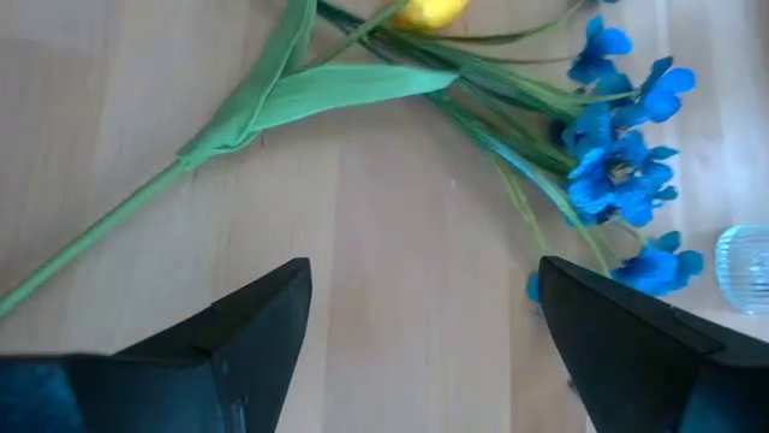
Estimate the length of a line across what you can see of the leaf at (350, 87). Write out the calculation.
Actual span ~ 1.5 cm
Opposite edges: (346, 65), (354, 103)
Span in the image = sqrt((354 - 346)**2 + (103 - 65)**2) = 39 px
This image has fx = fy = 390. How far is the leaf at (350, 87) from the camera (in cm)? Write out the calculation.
Depth = focal length * actual span / span in the image = 390 * 1.5 / 39 = 15.0 cm
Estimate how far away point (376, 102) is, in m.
0.189
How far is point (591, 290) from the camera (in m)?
0.083
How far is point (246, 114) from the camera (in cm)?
14.7
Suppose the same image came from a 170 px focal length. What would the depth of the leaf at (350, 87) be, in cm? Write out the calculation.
Depth = focal length * actual span / span in the image = 170 * 1.5 / 39 = 6.5 cm
